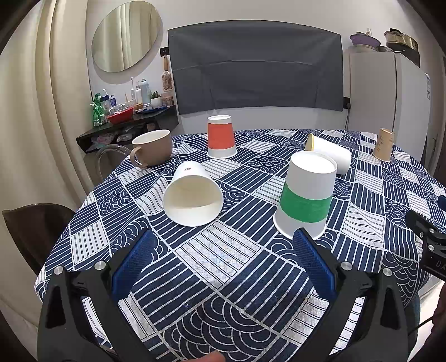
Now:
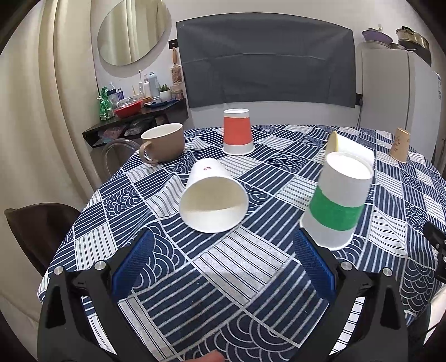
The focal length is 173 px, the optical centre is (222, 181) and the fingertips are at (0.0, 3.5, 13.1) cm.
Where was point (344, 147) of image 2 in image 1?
[318, 147]
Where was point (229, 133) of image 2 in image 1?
[213, 138]
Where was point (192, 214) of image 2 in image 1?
[174, 209]
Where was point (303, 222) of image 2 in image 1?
[276, 216]
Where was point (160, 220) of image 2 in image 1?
[148, 216]
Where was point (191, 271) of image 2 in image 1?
[172, 259]
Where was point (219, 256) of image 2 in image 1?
[198, 246]
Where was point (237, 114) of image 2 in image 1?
[220, 121]
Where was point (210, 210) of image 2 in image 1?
[191, 207]
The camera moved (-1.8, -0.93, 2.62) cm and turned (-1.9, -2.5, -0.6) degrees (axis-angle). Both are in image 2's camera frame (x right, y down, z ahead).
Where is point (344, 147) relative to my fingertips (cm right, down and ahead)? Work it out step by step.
Same point in image 1: (318, 147)
Lens distortion: too large to triangulate
Estimated depth ≈ 23.2 cm
Right of the camera ≈ 20.3 cm
Down from the camera ≈ -5.7 cm
Offset = (right, down, depth) - fingertips = (20.3, -5.7, 23.2) - (0.0, 3.5, 13.1) = (20.3, -9.2, 10.1) cm
Between the fingers? no
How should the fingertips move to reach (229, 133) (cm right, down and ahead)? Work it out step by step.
Same point in image 1: (213, 138)
Lens distortion: small
Without the rotation = (213, 138) rotated by (1.9, 2.5, 0.6) degrees = (221, 132)
Parallax in x = 221 - 229 = -8 px, too small to triangulate
Estimated depth ≈ 34.7 cm
Right of the camera ≈ 1.5 cm
Down from the camera ≈ -9.9 cm
Offset = (right, down, depth) - fingertips = (1.5, -9.9, 34.7) - (0.0, 3.5, 13.1) = (1.5, -13.4, 21.6) cm
Between the fingers? no
